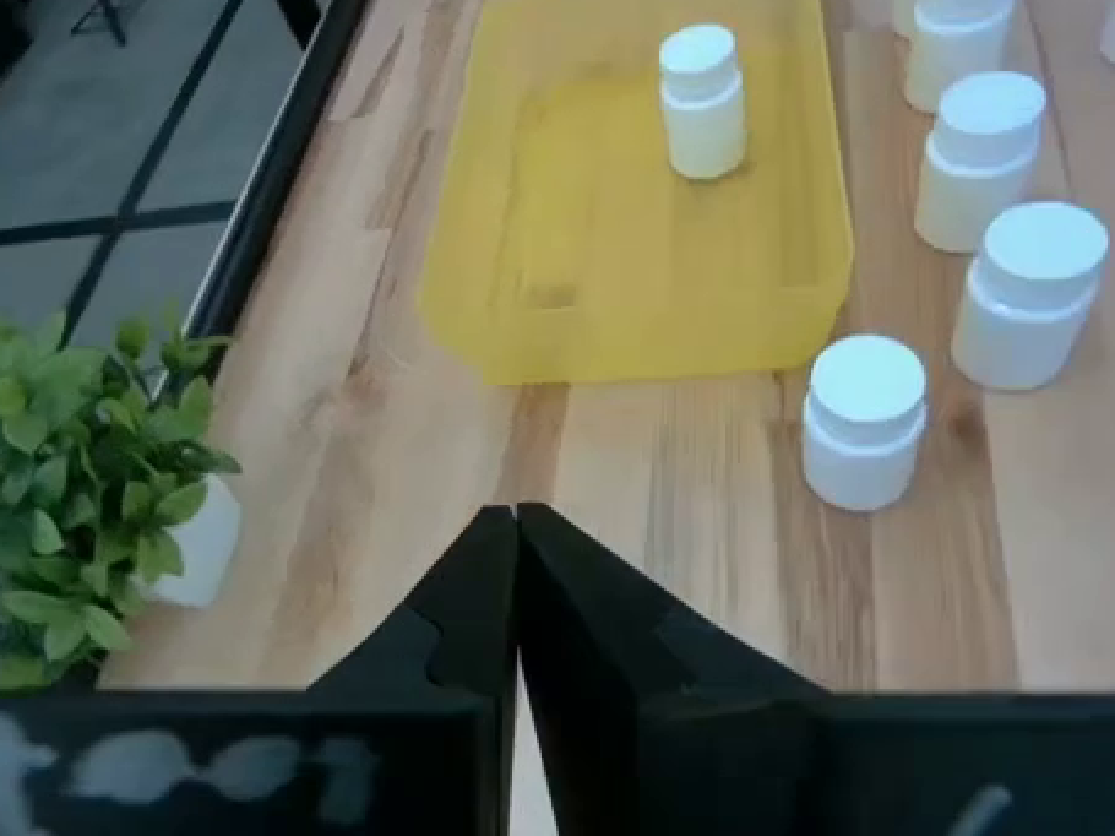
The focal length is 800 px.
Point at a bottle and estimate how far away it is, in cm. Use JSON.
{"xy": [1035, 273], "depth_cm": 26.9}
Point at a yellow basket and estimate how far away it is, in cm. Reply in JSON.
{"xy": [616, 270], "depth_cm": 42.4}
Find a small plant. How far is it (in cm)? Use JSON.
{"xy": [77, 467], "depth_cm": 32.9}
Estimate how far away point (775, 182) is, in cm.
41.6
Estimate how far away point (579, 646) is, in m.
0.072
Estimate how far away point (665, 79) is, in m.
0.393
